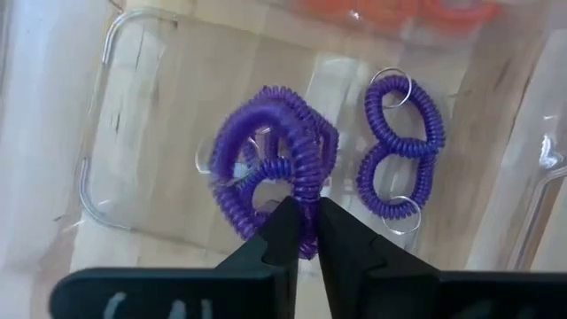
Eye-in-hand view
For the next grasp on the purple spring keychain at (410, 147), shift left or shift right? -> Right, no doubt.
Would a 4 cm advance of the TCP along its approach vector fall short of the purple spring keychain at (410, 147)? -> Yes.
